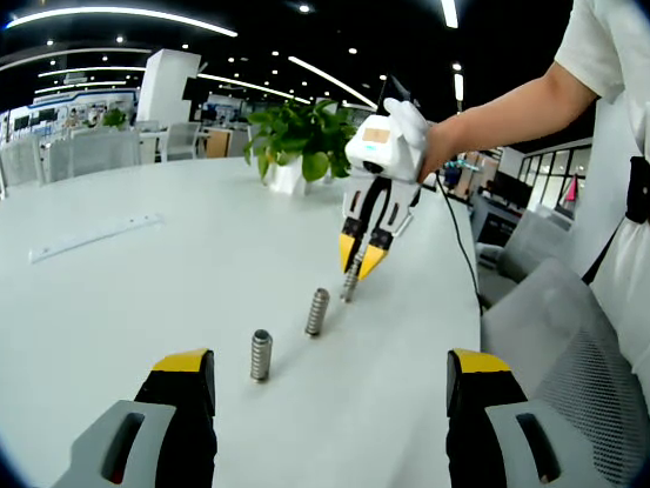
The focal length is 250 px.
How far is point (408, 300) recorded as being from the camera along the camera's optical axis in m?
0.357

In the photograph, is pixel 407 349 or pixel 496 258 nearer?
pixel 407 349

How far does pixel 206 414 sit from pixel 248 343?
0.166 m

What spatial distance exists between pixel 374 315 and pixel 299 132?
1.697ft

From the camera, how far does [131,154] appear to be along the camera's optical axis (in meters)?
0.757

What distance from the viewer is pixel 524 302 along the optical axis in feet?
0.878

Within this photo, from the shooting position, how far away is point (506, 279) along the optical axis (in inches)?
53.12

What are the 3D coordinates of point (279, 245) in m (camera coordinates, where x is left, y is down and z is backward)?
(0.080, 0.002, -0.430)

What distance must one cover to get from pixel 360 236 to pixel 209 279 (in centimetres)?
20.2

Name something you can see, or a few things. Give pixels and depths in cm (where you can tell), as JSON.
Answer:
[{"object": "grey mesh chair", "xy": [574, 382]}, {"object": "standing springs", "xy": [260, 354], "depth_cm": 17.1}]

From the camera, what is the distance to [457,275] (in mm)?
477

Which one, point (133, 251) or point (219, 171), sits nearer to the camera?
point (133, 251)

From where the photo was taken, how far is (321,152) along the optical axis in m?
0.645

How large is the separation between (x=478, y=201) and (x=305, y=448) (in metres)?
3.378

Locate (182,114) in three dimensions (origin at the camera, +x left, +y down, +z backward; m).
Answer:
(3.193, -2.921, -4.392)

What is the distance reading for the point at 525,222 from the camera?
1.279 meters

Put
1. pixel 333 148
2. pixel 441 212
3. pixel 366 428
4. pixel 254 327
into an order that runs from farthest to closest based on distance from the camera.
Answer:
1. pixel 441 212
2. pixel 333 148
3. pixel 254 327
4. pixel 366 428

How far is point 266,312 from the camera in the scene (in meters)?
0.273
